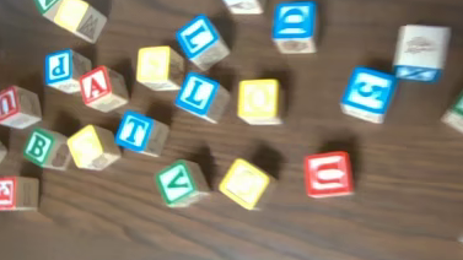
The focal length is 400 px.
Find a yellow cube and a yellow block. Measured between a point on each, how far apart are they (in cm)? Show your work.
Yellow cube: at (258, 92), depth ≈ 31.2 cm
Yellow block: at (245, 182), depth ≈ 30.8 cm
Offset across the image ≈ 7.1 cm
Depth offset = 31.2 − 30.8 = 0.4 cm
Straight-line distance = √(offset across the image² + depth offset²) = √(7.1² + 0.4²) = 7.1 cm
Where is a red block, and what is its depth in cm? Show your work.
Location: (327, 167)
Edge pixels: (305, 177), (350, 172)
Apparent span = √((350 − 305)² + (177 − 172)²) = 45 px
Physical span ≈ 3.2 cm
Distance from the camera = focal length × physical span ÷ apparent span = 400 × 3.2 ÷ 45 = 28.4 cm
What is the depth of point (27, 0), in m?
0.44
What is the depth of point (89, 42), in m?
0.41
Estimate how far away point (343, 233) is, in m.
0.31
